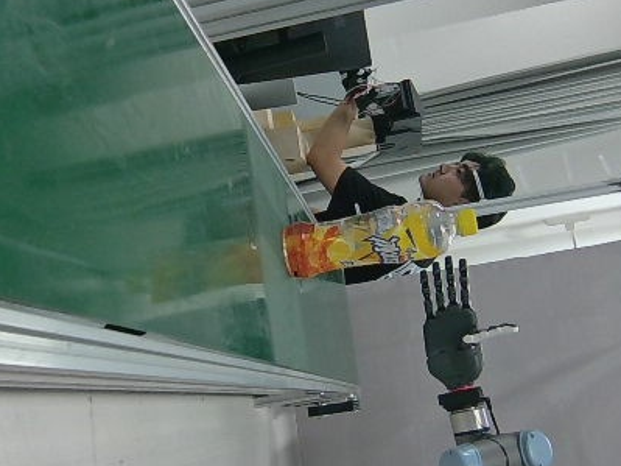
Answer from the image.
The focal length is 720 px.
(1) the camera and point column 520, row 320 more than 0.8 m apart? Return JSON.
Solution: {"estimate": true}
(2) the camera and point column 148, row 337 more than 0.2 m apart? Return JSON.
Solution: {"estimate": true}
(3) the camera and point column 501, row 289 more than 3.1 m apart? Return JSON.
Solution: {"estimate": false}
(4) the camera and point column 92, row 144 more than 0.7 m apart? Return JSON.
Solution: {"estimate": false}
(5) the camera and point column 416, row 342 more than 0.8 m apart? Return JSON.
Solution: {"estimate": true}
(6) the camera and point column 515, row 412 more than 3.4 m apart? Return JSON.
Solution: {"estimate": false}
